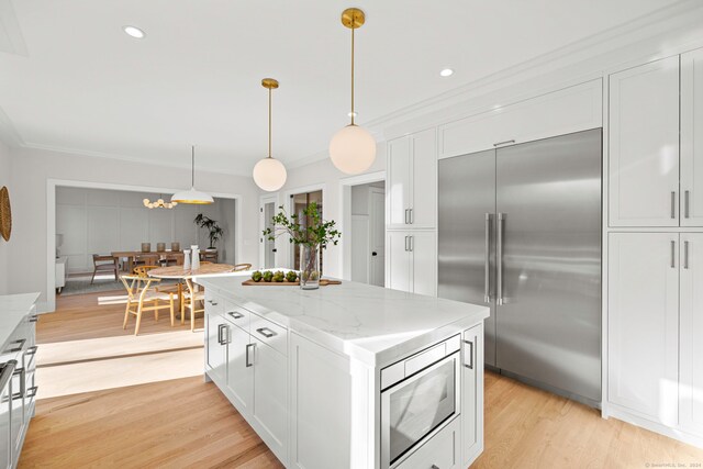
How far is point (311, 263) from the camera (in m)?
2.12
